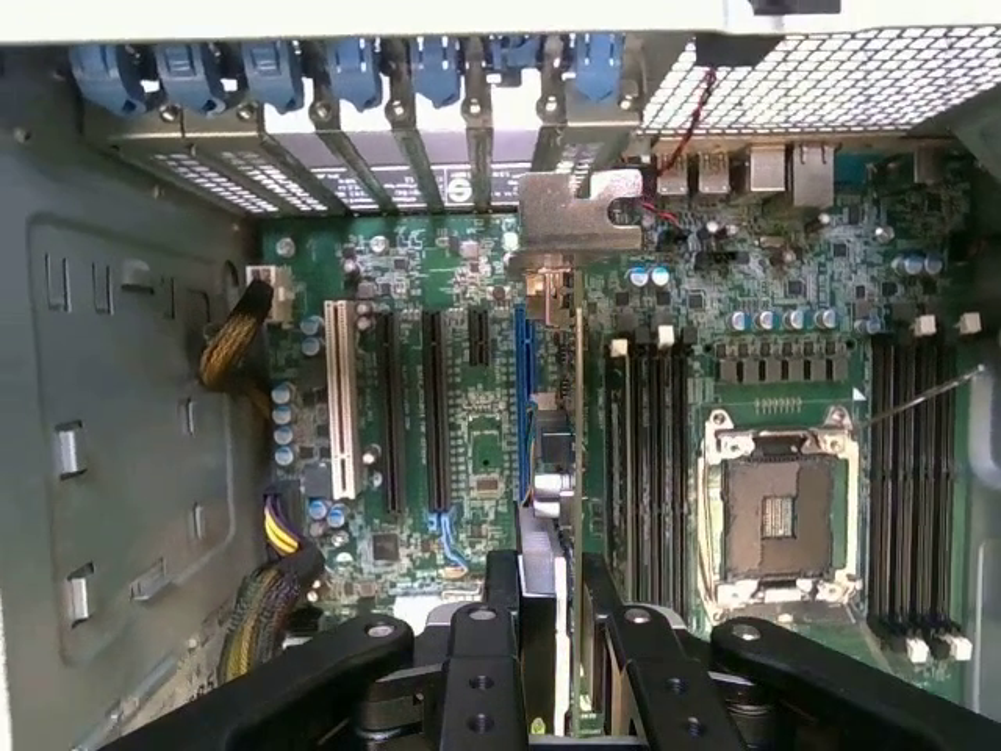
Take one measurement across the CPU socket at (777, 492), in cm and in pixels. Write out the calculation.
True span ≈ 8.3 cm
Opposite edges: (776, 429), (781, 609)
Apparent span = √((781 − 776)² + (609 − 429)²) = 180 px
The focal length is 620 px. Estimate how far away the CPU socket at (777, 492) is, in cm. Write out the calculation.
Depth = focal length × true span / apparent span = 620 × 8.3 / 180 = 28.6 cm
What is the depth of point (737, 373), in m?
0.28
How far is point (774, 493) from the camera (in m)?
0.28
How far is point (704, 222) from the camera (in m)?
0.27
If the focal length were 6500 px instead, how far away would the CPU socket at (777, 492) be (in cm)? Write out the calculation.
Depth = focal length × true span / apparent span = 6500 × 8.3 / 180 = 299.7 cm
